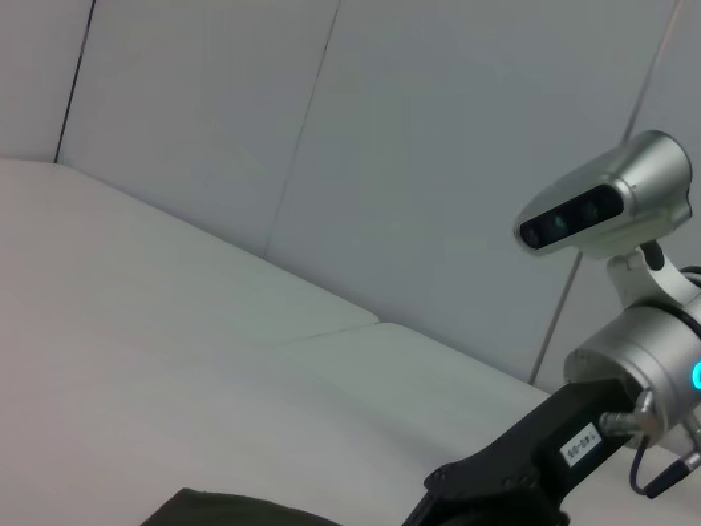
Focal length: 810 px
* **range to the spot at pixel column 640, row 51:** 0.836m
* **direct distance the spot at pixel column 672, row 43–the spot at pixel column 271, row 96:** 0.485m
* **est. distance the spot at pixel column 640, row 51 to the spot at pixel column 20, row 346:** 0.653m
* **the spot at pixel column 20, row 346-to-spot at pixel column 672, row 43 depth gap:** 0.239m
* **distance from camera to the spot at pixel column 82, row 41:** 1.172m
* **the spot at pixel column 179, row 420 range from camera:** 0.549m
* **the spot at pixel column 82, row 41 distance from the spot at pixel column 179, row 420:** 0.802m
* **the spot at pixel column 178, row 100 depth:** 1.116m
